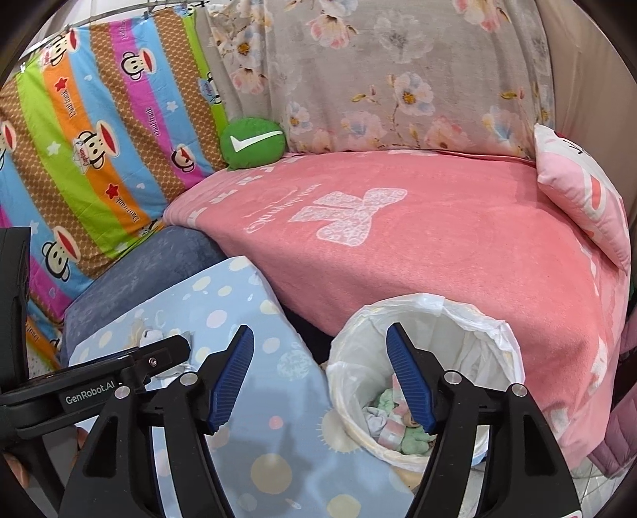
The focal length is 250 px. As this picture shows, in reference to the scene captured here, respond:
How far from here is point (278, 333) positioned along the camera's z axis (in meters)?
0.38

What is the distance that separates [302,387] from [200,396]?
26.2cm

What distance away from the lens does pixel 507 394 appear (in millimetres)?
62

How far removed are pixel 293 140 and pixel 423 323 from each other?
113.2 cm

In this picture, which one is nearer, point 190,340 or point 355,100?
point 190,340

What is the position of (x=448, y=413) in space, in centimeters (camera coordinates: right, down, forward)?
(4.1, 4.6, 6.1)

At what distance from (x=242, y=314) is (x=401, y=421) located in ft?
1.16

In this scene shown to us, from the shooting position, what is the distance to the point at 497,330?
264mm

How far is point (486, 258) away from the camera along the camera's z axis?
0.35m

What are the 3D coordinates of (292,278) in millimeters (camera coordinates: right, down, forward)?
(-63, 24, 562)

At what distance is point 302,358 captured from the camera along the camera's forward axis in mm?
338

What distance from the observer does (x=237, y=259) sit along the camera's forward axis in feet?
1.96

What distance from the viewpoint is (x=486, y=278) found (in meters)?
0.32

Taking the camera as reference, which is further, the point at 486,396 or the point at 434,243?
the point at 434,243

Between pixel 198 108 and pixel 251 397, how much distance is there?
4.244ft

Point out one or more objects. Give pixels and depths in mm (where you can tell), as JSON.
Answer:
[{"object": "pink pillow", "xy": [581, 191]}, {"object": "striped monkey-print quilt", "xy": [100, 132]}, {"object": "floral cover", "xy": [378, 80], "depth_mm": 708}, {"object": "pink blanket", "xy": [438, 247], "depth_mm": 402}, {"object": "green round cushion", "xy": [253, 144], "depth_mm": 1138}, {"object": "white liner", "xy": [458, 335], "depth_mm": 330}]

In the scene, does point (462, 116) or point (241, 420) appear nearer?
point (241, 420)

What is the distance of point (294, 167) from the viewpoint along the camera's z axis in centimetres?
96.1
